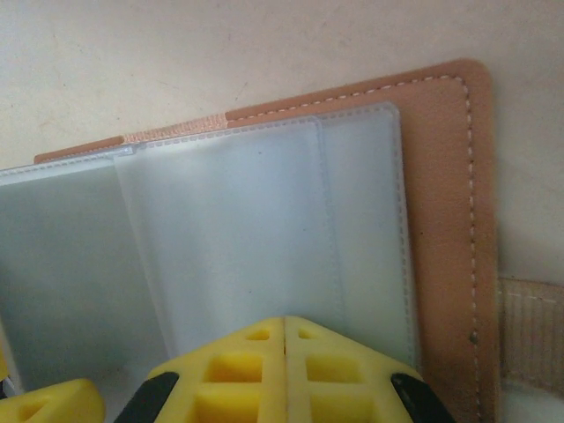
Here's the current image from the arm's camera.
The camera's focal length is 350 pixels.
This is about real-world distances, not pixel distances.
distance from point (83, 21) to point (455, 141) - 12.6 centimeters.
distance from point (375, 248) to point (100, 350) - 10.8 centimeters.
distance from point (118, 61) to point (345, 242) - 9.6 centimeters.
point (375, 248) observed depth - 7.6 centimeters.
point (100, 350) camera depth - 12.5 centimeters.
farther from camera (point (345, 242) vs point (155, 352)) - Point (155, 352).
